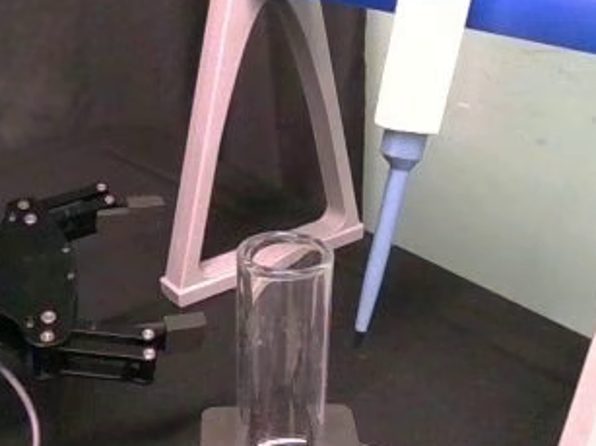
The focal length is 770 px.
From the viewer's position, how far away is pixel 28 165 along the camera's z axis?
0.698 metres

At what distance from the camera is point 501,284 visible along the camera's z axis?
912 mm

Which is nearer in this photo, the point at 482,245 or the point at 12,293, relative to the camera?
the point at 12,293

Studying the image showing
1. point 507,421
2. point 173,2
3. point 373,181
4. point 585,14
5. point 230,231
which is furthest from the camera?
point 373,181

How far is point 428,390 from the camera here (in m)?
0.441

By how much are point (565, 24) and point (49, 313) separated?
0.775ft

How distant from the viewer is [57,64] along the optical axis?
737 mm

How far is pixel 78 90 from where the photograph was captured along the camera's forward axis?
762mm

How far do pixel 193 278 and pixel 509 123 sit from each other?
45.2cm

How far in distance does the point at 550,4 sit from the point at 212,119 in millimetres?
236

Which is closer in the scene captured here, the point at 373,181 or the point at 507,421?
the point at 507,421

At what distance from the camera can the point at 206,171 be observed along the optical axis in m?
0.500

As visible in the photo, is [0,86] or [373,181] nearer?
[0,86]

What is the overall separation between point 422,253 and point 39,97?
508mm

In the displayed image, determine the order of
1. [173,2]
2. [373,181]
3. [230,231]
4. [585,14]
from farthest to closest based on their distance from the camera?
[373,181] → [173,2] → [230,231] → [585,14]

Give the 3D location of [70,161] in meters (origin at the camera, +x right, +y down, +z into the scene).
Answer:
(-0.215, -0.058, 0.707)

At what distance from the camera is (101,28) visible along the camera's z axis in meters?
0.748

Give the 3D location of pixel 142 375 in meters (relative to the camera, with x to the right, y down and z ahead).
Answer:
(-0.068, 0.066, 0.331)

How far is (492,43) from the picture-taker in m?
0.806

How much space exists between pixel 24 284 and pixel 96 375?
50 millimetres

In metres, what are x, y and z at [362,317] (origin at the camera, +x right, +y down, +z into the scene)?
(0.031, 0.046, 0.382)

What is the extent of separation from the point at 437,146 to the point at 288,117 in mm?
184

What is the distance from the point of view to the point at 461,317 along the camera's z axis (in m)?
0.495
